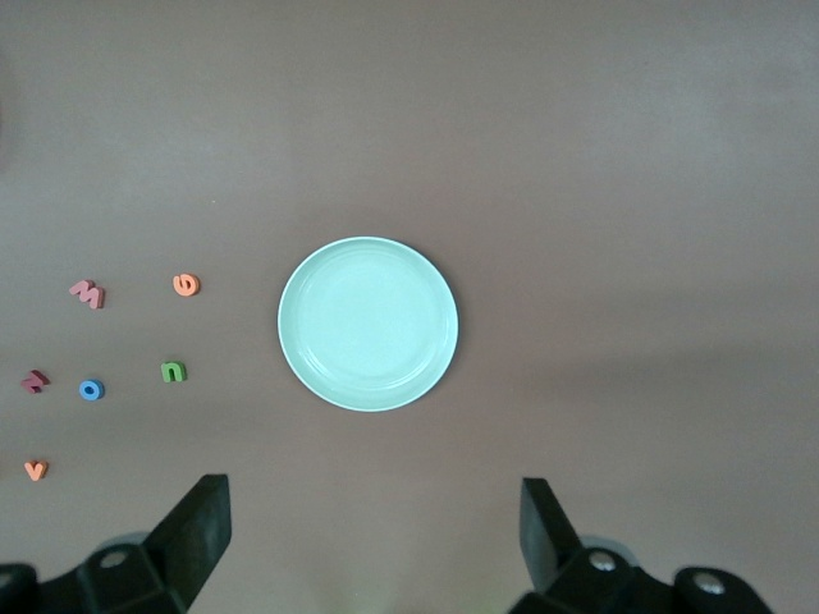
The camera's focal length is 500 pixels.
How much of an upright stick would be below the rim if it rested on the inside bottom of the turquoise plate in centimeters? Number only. 1.7
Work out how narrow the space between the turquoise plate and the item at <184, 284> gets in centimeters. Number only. 10.0
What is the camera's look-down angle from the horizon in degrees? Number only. 78
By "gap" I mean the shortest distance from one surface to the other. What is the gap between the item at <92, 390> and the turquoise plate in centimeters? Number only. 23.6
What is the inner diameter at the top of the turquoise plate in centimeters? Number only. 18.7
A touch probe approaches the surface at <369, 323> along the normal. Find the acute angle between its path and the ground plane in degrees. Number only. 90
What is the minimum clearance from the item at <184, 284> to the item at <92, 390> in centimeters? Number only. 15.3
